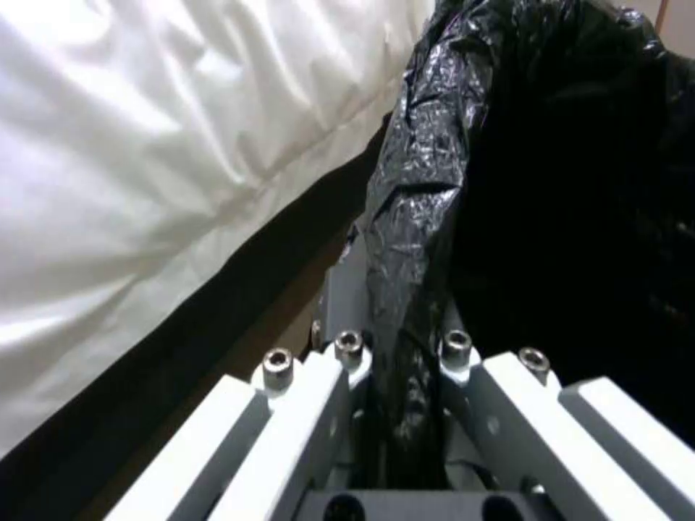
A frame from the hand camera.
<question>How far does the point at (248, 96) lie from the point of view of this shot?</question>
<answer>12.7 inches</answer>
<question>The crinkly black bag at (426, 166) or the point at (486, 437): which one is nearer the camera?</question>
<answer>The point at (486, 437)</answer>
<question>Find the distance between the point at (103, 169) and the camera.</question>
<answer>9.0 inches</answer>
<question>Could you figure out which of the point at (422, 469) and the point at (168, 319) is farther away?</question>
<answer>The point at (168, 319)</answer>
